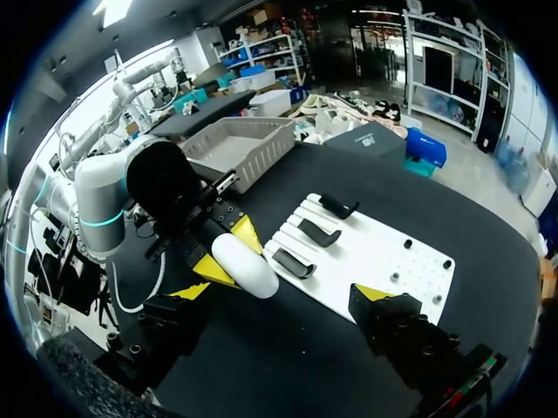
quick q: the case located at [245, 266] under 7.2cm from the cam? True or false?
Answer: false
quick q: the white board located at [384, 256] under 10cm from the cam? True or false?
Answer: false
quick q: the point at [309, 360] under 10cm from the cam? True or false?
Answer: false
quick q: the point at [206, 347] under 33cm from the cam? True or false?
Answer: true
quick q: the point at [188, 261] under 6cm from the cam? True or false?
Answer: false
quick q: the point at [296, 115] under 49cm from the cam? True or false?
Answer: false
